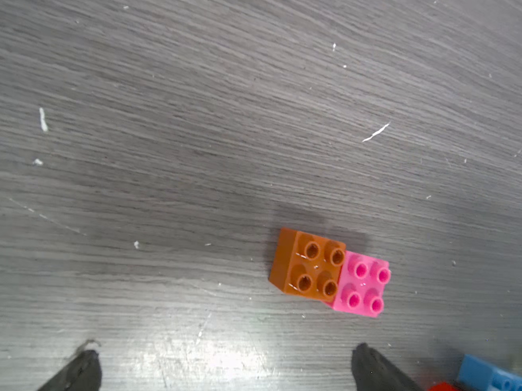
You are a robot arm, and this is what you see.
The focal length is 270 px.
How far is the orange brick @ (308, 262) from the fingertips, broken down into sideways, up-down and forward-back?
right 4.4 cm; up 0.4 cm; forward 5.2 cm
